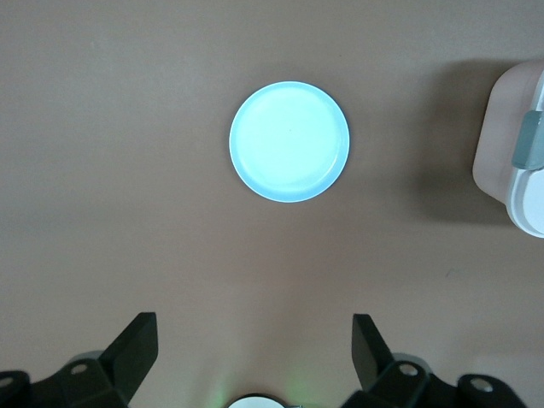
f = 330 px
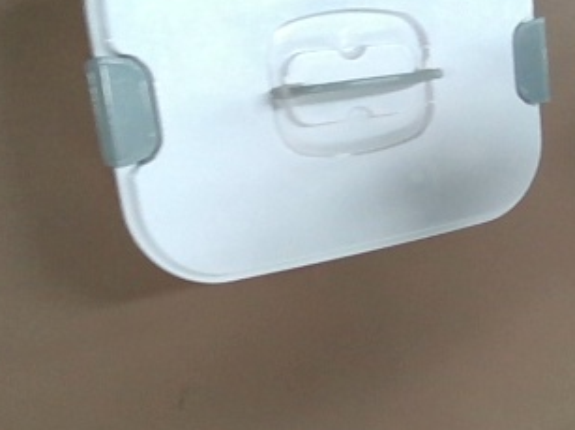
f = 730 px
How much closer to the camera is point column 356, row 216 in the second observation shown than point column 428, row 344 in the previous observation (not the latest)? 0.133 meters
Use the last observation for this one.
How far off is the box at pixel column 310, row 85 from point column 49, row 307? Around 0.283 meters
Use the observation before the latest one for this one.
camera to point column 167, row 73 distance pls Around 0.504 meters
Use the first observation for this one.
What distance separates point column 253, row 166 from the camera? Around 0.537 meters
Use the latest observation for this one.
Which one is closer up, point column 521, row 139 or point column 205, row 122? Point column 205, row 122
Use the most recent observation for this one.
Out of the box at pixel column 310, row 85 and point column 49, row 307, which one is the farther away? Point column 49, row 307
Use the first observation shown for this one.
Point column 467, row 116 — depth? Around 0.508 meters
